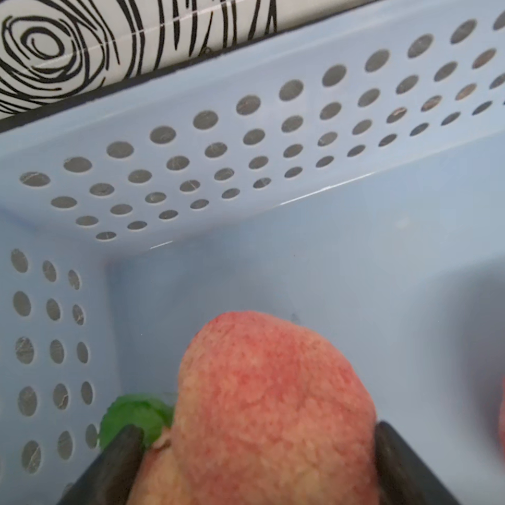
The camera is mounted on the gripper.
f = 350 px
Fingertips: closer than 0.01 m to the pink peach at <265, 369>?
No.

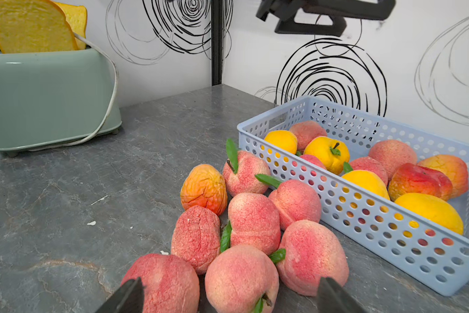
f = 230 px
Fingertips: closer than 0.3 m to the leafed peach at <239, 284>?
Yes.

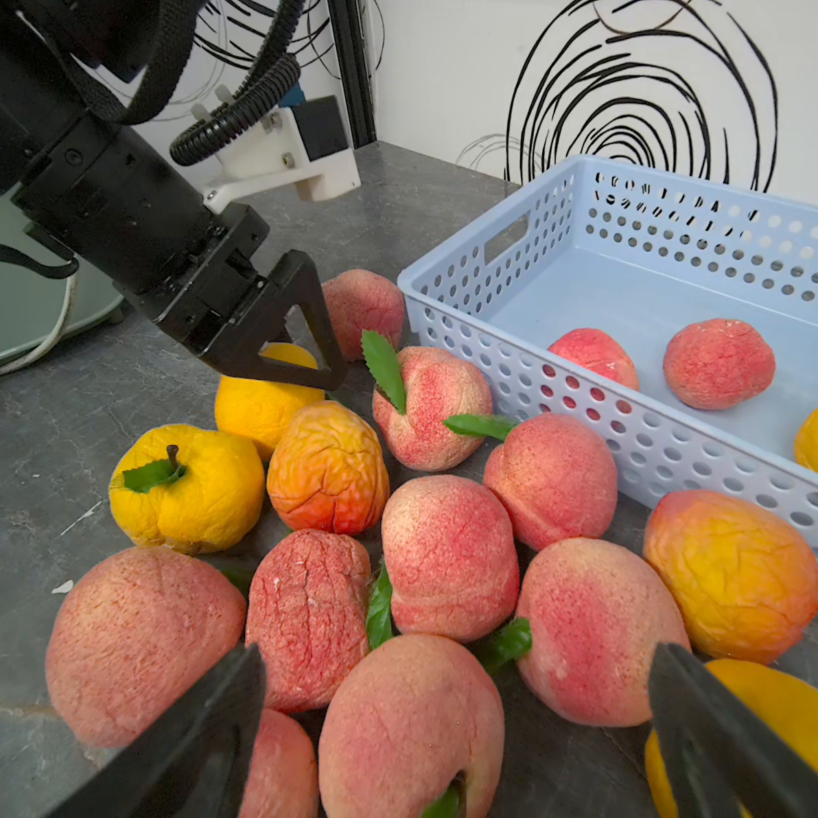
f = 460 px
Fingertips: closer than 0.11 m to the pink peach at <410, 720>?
Yes.

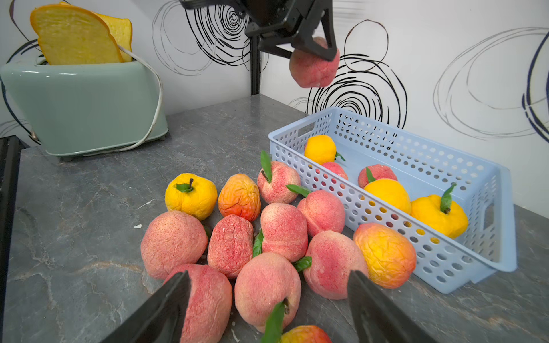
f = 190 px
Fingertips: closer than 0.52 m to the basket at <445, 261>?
Yes.

